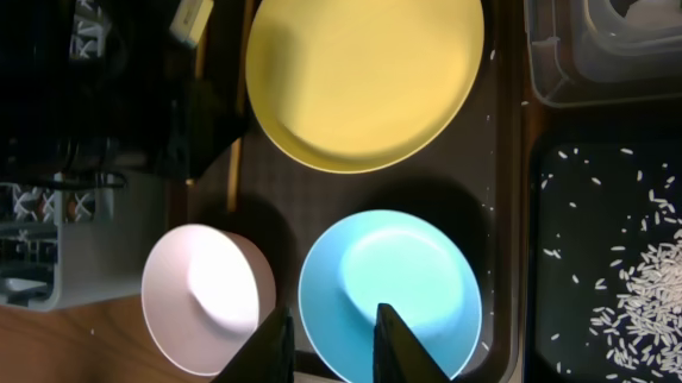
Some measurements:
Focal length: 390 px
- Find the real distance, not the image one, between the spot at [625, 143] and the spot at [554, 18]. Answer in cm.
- About 9.2 cm
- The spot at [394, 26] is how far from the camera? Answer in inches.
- About 11.6 in
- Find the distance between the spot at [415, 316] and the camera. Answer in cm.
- About 28.2 cm
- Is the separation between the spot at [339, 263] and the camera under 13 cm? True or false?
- False
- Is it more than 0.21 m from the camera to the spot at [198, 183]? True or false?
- True
